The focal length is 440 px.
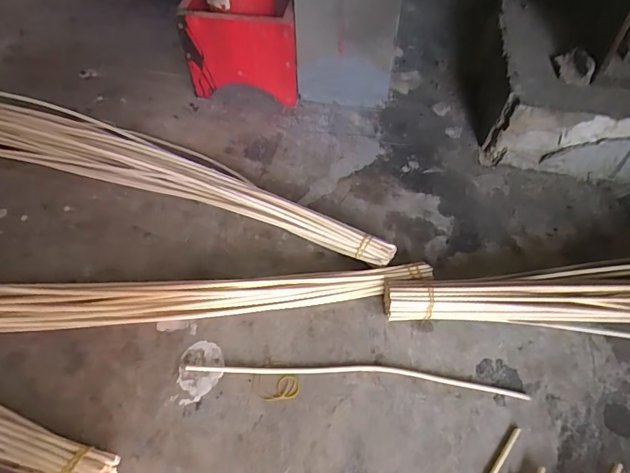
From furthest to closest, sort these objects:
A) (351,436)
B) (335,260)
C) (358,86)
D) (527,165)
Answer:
(358,86)
(527,165)
(335,260)
(351,436)

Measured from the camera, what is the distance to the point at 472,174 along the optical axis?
0.80 m

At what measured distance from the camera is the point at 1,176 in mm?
809

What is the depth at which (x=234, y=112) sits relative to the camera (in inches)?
35.89

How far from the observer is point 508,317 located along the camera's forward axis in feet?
2.00

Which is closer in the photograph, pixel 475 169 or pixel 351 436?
pixel 351 436

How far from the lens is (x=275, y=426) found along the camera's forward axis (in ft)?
1.83

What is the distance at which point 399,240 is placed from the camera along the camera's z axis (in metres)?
0.72

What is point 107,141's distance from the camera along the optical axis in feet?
2.62

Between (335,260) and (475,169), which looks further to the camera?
(475,169)

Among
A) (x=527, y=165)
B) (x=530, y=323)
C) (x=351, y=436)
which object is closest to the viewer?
(x=351, y=436)

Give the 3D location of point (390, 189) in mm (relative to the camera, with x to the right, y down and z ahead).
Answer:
(134, -84, 782)

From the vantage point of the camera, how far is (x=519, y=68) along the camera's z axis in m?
0.76

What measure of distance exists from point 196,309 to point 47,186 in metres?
0.40

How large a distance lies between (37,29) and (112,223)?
2.668 ft

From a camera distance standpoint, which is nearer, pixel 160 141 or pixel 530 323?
pixel 530 323

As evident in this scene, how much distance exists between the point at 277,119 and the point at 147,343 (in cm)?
50.6

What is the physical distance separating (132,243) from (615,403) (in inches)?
28.84

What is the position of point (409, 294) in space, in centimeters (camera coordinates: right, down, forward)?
(13.2, 8.1, 61.2)

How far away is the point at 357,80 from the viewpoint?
2.883ft

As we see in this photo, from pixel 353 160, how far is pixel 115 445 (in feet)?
1.93

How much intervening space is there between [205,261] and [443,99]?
1.944 feet

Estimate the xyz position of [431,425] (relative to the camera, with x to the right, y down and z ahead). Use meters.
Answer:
(0.148, 0.239, 0.556)
